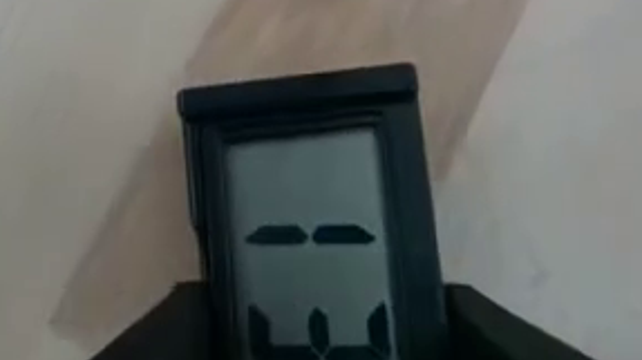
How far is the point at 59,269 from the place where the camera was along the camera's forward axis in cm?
10.6

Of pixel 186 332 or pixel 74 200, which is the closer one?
pixel 186 332

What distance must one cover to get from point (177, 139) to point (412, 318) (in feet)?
0.145

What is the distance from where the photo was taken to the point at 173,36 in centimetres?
11.4

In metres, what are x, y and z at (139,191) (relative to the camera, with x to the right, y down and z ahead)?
(-0.028, 0.002, 0.109)

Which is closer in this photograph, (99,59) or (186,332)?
(186,332)

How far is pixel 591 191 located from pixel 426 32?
0.113 ft

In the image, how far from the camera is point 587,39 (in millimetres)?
116

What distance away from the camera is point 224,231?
0.097 m

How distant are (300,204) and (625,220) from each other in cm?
4.9

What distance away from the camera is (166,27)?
0.374ft

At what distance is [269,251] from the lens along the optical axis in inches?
3.81

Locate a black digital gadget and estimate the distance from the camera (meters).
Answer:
(318, 314), 0.096 meters

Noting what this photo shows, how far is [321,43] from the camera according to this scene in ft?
0.375

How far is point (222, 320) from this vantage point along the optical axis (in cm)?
9.5

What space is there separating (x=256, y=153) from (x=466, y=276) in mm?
36

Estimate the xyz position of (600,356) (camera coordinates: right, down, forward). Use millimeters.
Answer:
(40, 25, 107)
